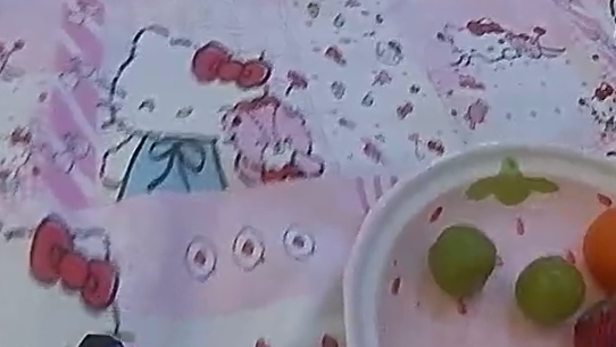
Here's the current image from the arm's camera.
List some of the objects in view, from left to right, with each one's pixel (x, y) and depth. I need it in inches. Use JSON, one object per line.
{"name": "green lime", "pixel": [461, 258], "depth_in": 12.2}
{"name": "green lime", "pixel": [549, 290], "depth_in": 11.9}

